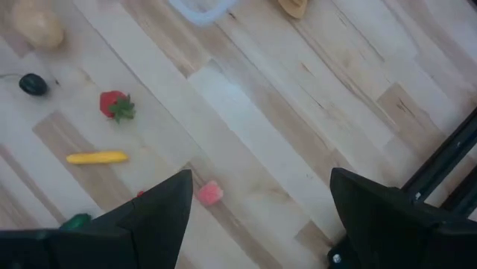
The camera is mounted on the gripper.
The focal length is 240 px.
<question>Still short of the leafy red strawberry after the jaws advance 300 mm straight ahead? Format: JSON</question>
<answer>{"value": false}</answer>
<question>Is the leafy red strawberry on the gripper's right or left side? Format: JSON</question>
<answer>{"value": "left"}</answer>
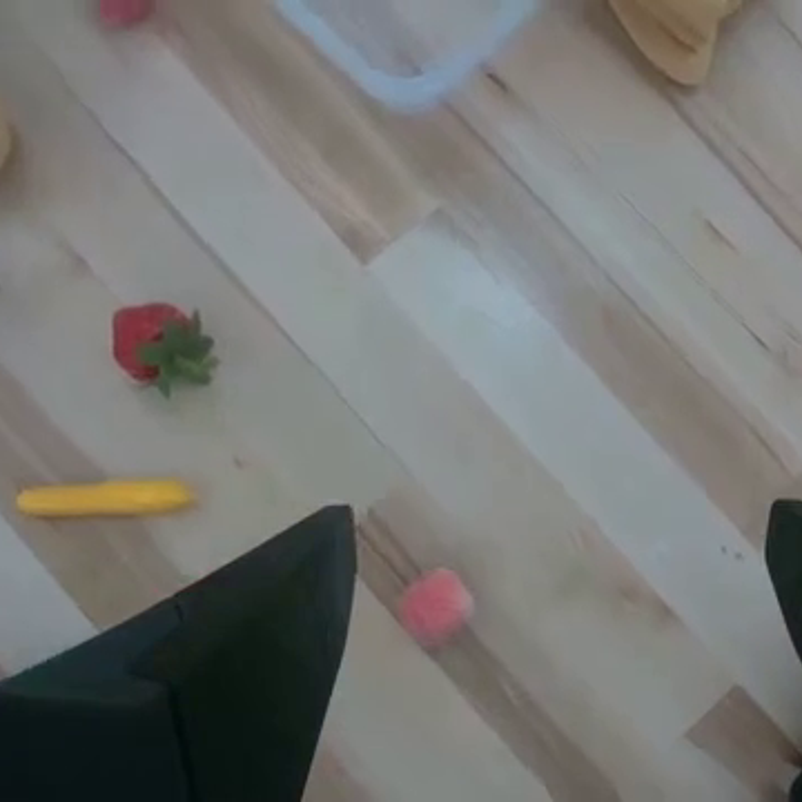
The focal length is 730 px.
<question>Still short of the leafy red strawberry after the jaws advance 200 mm straight ahead? Format: JSON</question>
<answer>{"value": false}</answer>
<question>Is the leafy red strawberry on the gripper's right or left side? Format: JSON</question>
<answer>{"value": "left"}</answer>
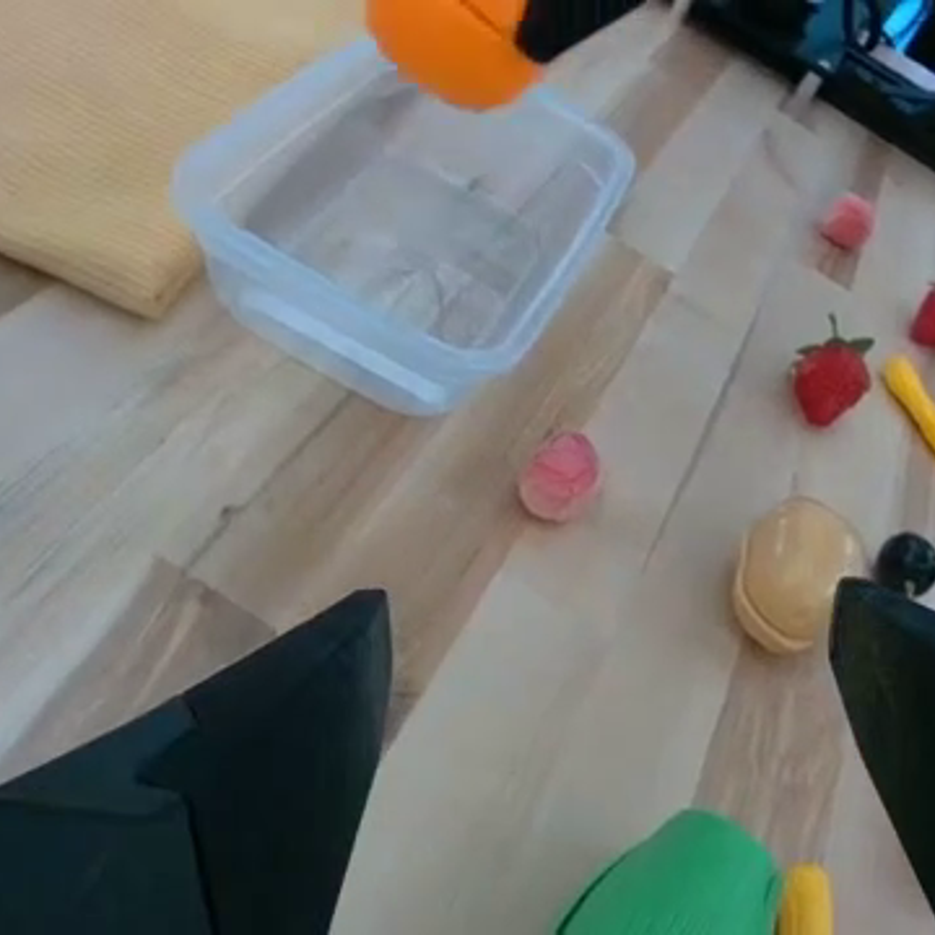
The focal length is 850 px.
<question>Still short of the fruit @ x=905, y=562 after the jaws advance 100 mm straight ahead? Format: JSON</question>
<answer>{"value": true}</answer>
<question>Is the strawberry @ x=829, y=372 on the gripper's right or left side? Format: JSON</question>
<answer>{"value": "right"}</answer>
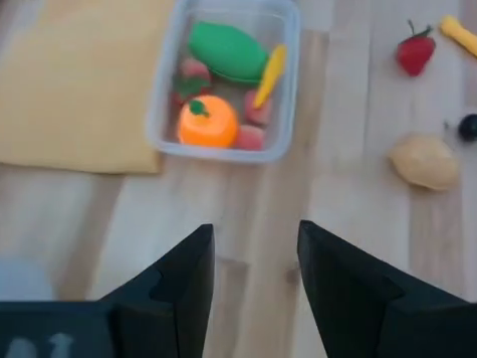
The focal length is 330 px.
<question>Still short of the pink berry @ x=257, y=116 after the jaws advance 400 mm straight ahead? Format: JSON</question>
<answer>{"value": false}</answer>
<question>Is the pink berry @ x=257, y=116 on the gripper's right or left side? Format: JSON</question>
<answer>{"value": "right"}</answer>
